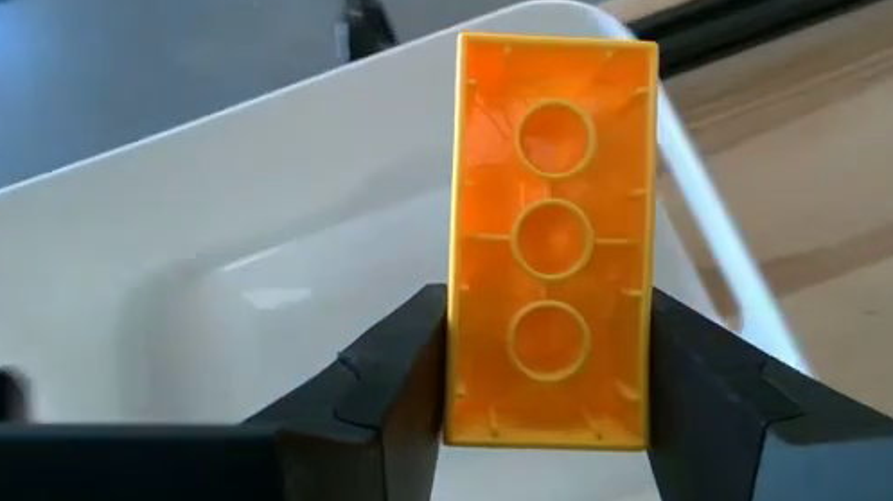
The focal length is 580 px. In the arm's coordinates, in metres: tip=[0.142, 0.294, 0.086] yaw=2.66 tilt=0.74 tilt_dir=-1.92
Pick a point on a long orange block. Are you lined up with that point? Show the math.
Long orange block: at (550, 284)
Where the gripper would land if lowered straight down: (541, 315)
Error right in the image: about 0.002 m
Error up in the image: about 0.000 m
Image right, in the arm's axes = (cos(yaw), sin(yaw)) = (cos(2.66), sin(2.66)) = (-0.886, 0.463)
Image up, in the arm's axes = (-sin(yaw), cos(yaw)) = (-0.463, -0.886)
Move = error right * image right + error up * image up = 0.002 * (-0.886, 0.463) + 0.000 * (-0.463, -0.886) = (-0.002, 0.001) m
New position = tip + move = (0.142, 0.294) + (-0.002, 0.001) = (0.140, 0.295) m
Length of the move = sqrt((-0.002)^2 + 0.001^2) = 0.002 m
Lined up (within 0.02 m)? 0.002 < 0.02, so yes
